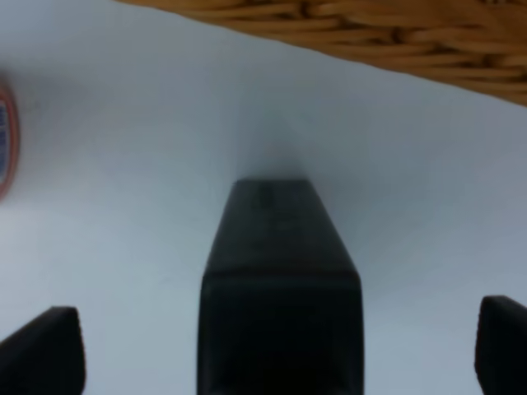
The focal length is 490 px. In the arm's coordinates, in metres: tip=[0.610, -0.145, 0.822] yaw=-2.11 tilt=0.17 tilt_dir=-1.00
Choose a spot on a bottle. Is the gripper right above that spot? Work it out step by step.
Bottle: pixel (276, 271)
Where the gripper would land: (283, 329)
Offset right in the picture ~ -0.003 m
Offset up in the picture ~ 0.020 m
Picture right, in the arm's axes = (cos(yaw), sin(yaw)) = (cos(-2.11), sin(-2.11)) = (-0.513, -0.858)
Picture up, in the arm's axes = (-sin(yaw), cos(yaw)) = (0.858, -0.513)
Move = offset right * picture right + offset up * picture up = -0.003 * (-0.513, -0.858) + 0.020 * (0.858, -0.513) = (0.019, -0.008) m
New position = tip + move = (0.610, -0.145) + (0.019, -0.008) = (0.629, -0.153) m
Distance to move = sqrt(0.019**2 + (-0.008)**2) = 0.021 m
Lined up (within 0.02 m)? 0.021 >= 0.02, so no
